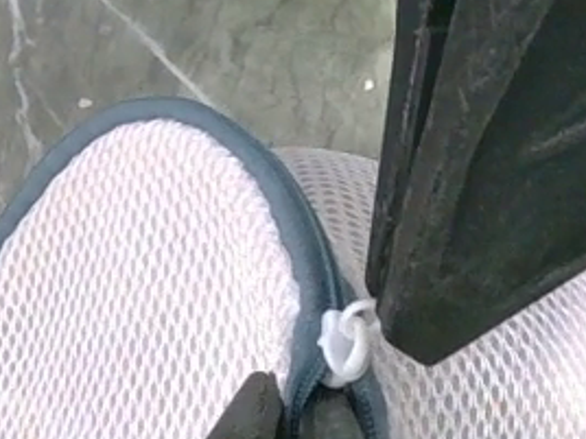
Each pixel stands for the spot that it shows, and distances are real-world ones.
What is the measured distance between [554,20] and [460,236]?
29 millimetres

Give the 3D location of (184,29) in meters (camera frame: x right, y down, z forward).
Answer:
(-0.041, -0.072, 0.371)

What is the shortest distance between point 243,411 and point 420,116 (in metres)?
0.04

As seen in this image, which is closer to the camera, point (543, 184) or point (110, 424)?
point (543, 184)

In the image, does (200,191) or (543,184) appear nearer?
(543,184)

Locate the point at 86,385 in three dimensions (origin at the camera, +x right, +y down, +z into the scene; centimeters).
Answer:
(-3.9, 3.1, 17.8)

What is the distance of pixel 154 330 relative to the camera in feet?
0.56

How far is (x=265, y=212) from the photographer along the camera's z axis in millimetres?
161

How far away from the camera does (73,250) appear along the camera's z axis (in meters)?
0.19

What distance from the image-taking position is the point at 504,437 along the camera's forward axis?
161mm

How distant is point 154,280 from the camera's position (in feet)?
0.57

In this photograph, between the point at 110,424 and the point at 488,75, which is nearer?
the point at 488,75

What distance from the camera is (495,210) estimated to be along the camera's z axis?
114mm

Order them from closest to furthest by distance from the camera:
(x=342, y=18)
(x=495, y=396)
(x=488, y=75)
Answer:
1. (x=488, y=75)
2. (x=495, y=396)
3. (x=342, y=18)

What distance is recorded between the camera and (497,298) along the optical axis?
12.5 centimetres

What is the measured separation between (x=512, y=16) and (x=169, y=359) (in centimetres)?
9.8

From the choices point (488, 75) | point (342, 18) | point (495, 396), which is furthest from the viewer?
point (342, 18)

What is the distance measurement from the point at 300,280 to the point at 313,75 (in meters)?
0.22

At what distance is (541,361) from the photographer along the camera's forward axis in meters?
0.17

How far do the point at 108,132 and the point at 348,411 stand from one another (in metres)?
0.09

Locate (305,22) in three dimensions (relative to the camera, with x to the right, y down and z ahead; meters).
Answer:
(0.005, -0.074, 0.366)

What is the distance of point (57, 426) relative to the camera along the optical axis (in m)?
0.18

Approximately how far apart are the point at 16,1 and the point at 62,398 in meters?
0.24
